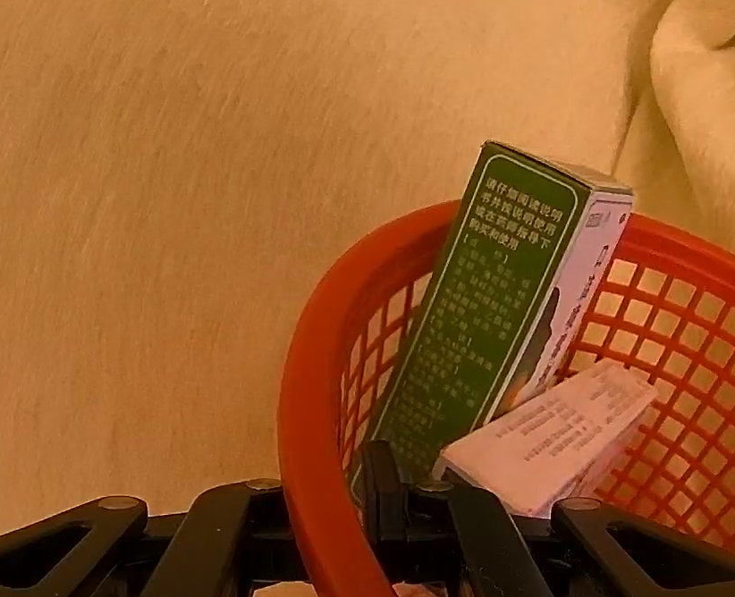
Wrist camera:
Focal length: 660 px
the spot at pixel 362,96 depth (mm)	274
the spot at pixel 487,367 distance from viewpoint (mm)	135
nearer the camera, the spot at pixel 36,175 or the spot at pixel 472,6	spot at pixel 36,175
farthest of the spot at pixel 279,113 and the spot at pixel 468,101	spot at pixel 468,101
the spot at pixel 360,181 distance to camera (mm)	268
